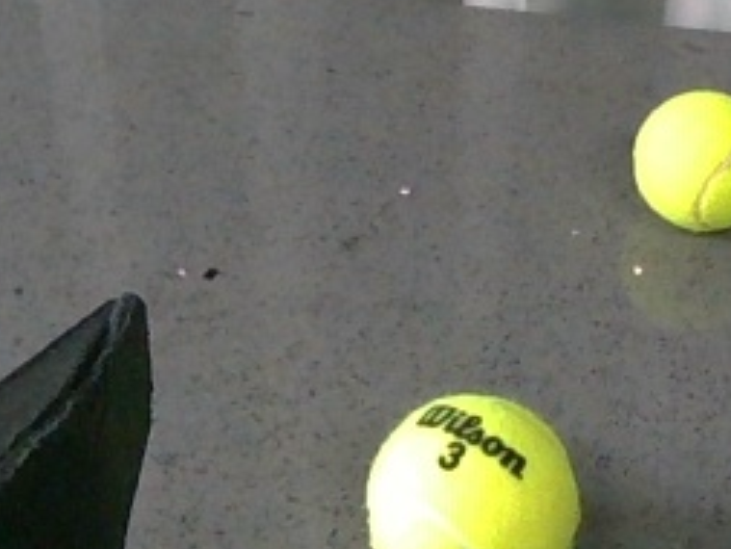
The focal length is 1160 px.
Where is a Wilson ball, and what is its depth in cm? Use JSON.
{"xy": [472, 498], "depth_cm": 34.4}
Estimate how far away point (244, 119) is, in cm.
62.2
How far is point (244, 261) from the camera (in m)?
0.519
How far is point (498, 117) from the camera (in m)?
0.638
